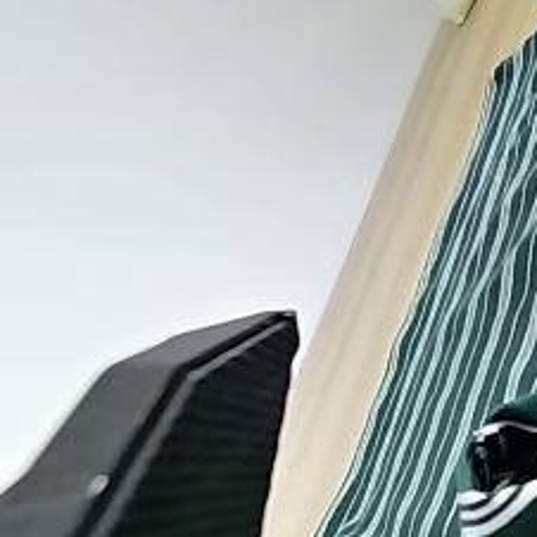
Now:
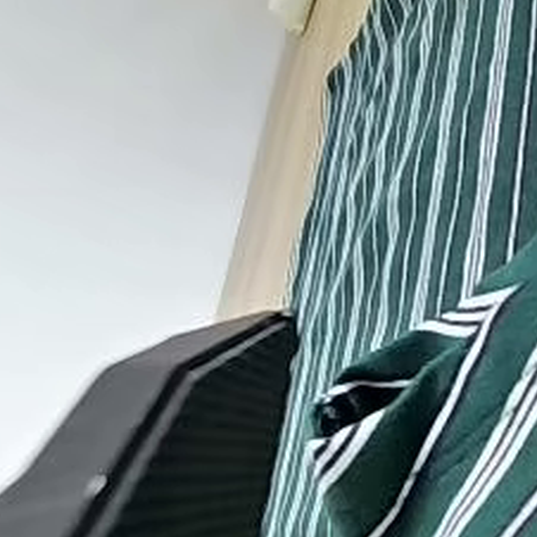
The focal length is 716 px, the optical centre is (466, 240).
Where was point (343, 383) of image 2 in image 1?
[494, 422]
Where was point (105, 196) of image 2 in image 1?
[256, 156]
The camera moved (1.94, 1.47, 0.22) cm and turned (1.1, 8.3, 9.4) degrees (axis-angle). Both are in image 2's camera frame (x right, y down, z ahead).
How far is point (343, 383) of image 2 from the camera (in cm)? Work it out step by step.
Match in image 1: (494, 422)
Lens distortion: small
Corrected for the turn = (494, 422) rotated by (-1.1, -8.3, -9.4) degrees = (421, 438)
Shift in x = 421 - 343 = 78 px
Pixels from centre = 421 - 466 = -45 px
Depth = (focal length * move right - pixels from centre * move ahead) / shift = (716 * 1.94 - (-45) * 0.22) / 78 = (1389.04 - (-9.9)) / 78 = 1398.94 / 78 = 17.9 cm
